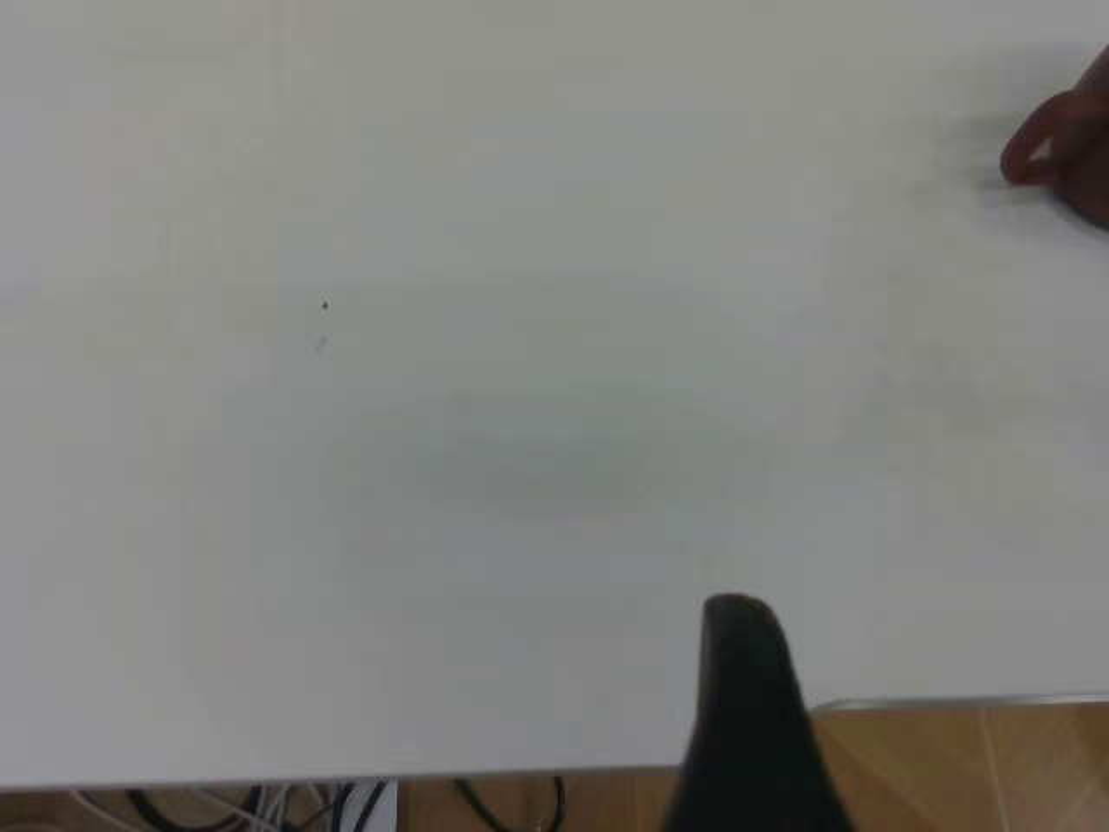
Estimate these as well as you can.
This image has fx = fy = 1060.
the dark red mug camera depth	530 millimetres.
